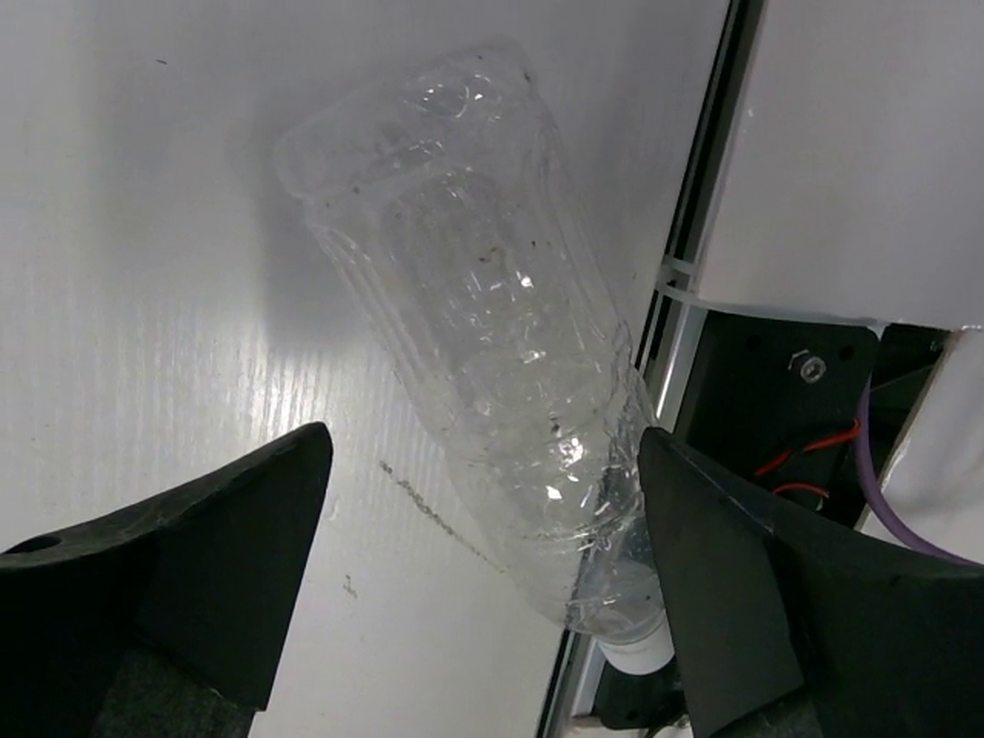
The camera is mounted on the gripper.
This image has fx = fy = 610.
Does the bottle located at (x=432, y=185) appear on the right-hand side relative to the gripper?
No
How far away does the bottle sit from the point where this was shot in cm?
17.9
